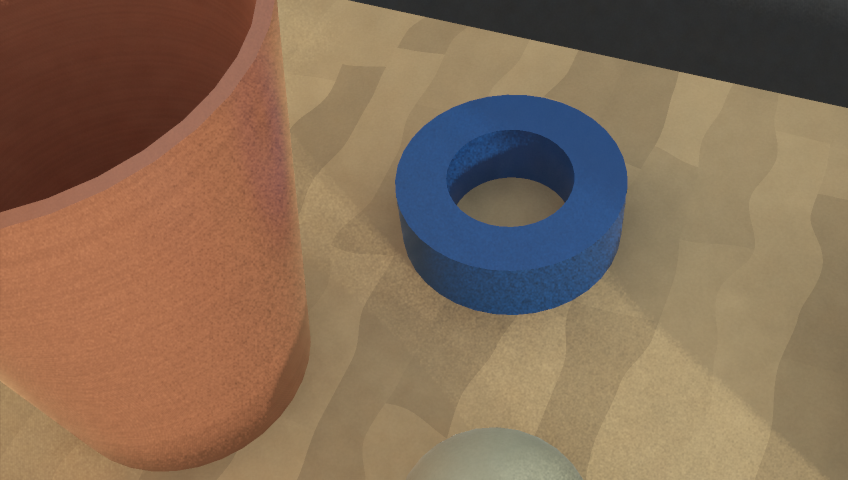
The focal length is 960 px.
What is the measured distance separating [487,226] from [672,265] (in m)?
0.050

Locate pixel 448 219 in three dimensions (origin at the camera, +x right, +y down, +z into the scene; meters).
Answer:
(0.006, -0.005, 0.233)

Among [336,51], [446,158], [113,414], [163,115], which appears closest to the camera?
[113,414]

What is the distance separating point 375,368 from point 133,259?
96 millimetres

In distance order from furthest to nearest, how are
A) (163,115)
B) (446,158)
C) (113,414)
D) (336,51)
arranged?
(336,51)
(446,158)
(163,115)
(113,414)

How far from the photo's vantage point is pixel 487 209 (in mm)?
258

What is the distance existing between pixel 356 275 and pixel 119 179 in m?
0.121

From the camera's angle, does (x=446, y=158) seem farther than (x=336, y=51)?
No

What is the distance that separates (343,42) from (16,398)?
0.471 feet

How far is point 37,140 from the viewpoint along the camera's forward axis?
21.4 centimetres

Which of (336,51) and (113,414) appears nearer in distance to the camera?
(113,414)

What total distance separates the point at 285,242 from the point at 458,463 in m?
0.054

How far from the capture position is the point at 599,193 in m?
0.234

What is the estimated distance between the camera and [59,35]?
0.663ft

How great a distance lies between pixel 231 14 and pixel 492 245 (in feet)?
0.267

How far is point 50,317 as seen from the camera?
0.493ft

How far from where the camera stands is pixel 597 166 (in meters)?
0.239

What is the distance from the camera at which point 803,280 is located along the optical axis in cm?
23.6

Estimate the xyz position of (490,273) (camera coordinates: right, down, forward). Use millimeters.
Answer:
(16, 8, 224)

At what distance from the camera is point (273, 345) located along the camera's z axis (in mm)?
201

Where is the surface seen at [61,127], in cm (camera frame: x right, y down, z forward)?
(-8.2, -2.5, 21.6)

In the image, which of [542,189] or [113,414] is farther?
[542,189]

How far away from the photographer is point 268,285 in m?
0.184
